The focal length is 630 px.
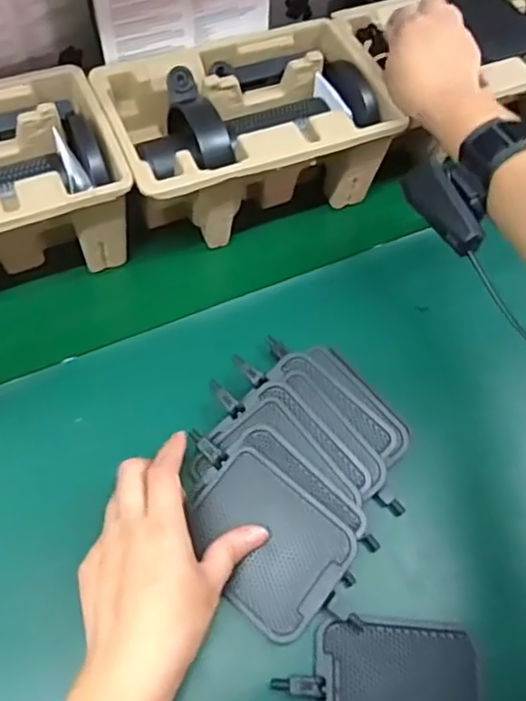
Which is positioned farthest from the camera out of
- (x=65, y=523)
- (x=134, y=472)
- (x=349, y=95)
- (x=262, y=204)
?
(x=262, y=204)

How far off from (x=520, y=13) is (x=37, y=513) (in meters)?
0.61

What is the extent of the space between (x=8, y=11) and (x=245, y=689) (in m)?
0.49

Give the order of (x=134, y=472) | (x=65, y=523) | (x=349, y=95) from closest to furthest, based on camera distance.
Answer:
(x=134, y=472) < (x=65, y=523) < (x=349, y=95)

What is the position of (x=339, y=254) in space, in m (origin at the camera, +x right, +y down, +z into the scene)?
(0.074, -0.095, 0.607)

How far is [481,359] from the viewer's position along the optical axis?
1.624 feet

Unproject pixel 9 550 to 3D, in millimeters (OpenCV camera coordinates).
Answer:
(-166, 127, 424)

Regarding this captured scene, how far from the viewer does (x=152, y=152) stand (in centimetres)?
48.1

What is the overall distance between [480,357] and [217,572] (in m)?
0.26

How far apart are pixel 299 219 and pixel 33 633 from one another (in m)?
0.39

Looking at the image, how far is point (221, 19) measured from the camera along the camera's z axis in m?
0.51

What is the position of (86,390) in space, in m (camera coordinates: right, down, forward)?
(-0.129, 0.027, 0.463)

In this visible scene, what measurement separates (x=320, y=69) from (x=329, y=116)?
71mm

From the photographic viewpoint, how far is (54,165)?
0.47 metres

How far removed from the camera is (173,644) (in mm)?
350

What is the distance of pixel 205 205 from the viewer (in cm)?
48.7

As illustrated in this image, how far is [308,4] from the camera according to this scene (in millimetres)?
638

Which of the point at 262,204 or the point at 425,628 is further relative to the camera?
the point at 262,204

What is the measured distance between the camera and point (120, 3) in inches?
17.92

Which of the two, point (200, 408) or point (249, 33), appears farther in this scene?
point (249, 33)

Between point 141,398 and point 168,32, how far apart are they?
297 mm

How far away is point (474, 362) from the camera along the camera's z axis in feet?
1.64

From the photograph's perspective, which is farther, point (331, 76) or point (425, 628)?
point (331, 76)
